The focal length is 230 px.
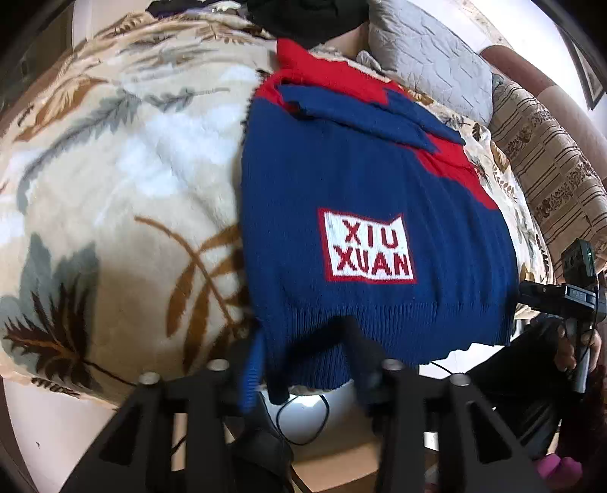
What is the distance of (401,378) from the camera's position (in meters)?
0.068

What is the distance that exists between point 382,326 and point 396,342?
20 millimetres

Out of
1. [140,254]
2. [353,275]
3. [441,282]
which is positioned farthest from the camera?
[441,282]

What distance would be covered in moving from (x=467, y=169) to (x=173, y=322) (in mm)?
460

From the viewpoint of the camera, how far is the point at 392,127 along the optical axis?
0.782 feet

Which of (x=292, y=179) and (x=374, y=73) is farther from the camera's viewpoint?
(x=374, y=73)

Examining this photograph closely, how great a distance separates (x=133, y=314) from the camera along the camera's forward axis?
92mm

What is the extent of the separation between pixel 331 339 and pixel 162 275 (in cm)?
9.4

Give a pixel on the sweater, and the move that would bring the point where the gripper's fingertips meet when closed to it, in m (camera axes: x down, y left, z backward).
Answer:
[364,197], offset (-0.081, -0.045, -0.030)

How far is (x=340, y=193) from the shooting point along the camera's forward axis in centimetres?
15.2

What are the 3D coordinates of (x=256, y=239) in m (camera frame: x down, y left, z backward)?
(-0.011, 0.023, -0.115)

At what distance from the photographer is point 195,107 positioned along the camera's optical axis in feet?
0.516

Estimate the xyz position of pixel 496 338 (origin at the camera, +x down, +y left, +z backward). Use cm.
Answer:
(9.8, -24.5, -20.6)

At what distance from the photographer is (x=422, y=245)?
0.555ft

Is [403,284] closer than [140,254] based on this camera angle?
No

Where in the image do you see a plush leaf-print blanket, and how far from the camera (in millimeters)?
[125, 182], 108 millimeters

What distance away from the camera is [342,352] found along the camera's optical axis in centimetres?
12.1

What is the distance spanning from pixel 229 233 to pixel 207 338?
0.056 metres

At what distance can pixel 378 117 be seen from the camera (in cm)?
23.9
